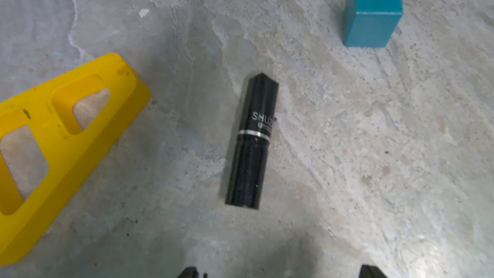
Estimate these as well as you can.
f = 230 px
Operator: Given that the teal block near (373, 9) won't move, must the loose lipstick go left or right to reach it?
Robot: right
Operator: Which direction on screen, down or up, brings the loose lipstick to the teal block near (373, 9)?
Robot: up
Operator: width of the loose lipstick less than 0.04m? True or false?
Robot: True.
